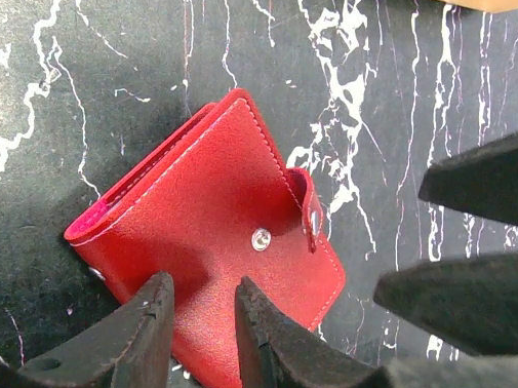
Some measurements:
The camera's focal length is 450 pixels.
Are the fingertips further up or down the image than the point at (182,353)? Up.
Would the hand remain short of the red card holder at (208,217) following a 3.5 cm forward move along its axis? No.
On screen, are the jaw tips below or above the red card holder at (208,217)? Below.
